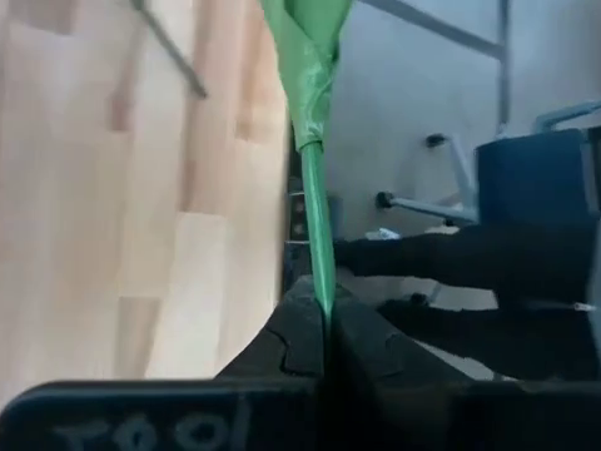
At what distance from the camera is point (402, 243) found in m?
1.103

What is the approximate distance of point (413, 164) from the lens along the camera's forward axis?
5.211 feet

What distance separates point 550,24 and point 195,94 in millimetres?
2442

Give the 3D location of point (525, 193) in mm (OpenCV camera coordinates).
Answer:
(580, -82, 1062)

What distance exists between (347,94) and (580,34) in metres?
1.702

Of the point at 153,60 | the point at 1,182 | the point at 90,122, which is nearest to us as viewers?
the point at 1,182

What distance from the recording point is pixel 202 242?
1.092 ft

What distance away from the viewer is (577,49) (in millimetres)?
2245

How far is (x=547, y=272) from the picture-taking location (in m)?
0.786

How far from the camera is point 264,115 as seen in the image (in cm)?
36.5

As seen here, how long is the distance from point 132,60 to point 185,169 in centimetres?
9.3

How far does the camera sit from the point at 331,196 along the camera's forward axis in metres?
1.394

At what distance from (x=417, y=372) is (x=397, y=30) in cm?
175.5

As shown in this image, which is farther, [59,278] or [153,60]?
[153,60]

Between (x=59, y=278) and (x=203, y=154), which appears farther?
(x=203, y=154)

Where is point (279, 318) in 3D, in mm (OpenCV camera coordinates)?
(-4, 18, 79)

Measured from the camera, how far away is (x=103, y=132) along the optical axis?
0.978 feet

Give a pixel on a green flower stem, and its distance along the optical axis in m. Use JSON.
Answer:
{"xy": [316, 213], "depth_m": 0.096}
